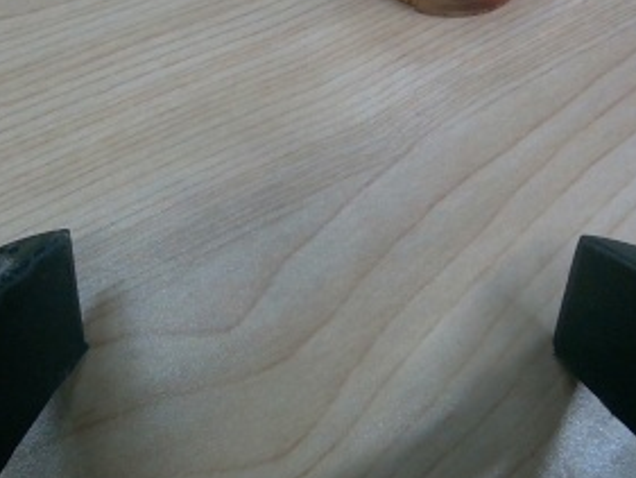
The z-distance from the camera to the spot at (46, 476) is 8 cm.
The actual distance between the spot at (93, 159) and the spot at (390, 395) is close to 8 cm.
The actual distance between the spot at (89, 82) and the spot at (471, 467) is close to 12 cm.
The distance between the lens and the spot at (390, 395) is 9 cm.
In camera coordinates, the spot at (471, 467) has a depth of 9 cm.
